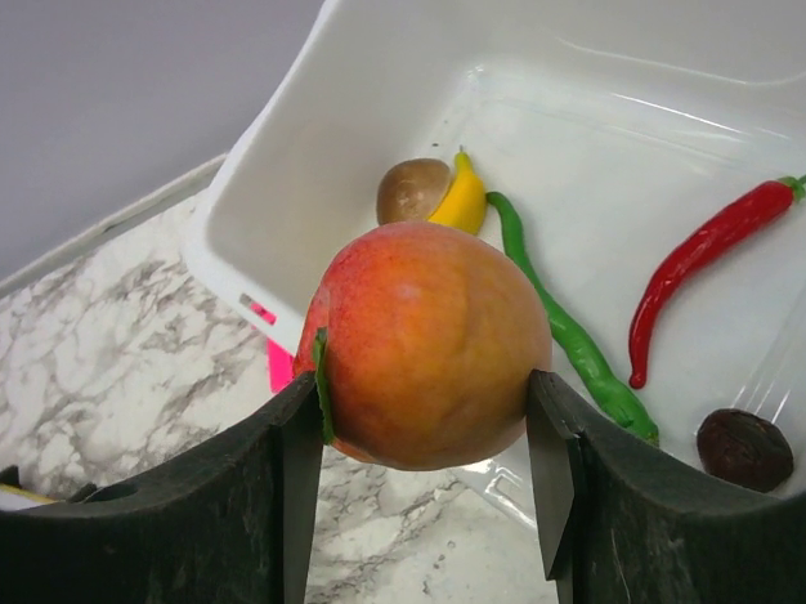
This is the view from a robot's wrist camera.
Measured point to point, the green pepper @ x=613, y=396 and the red chili @ x=768, y=200 are 6.3 in apart.
In reality, the peach is 2.3 in wide.
In this image, the depth of the yellow banana is roughly 17.5 in.
Of the peach and the red chili, the one in front from the camera's view is the peach.
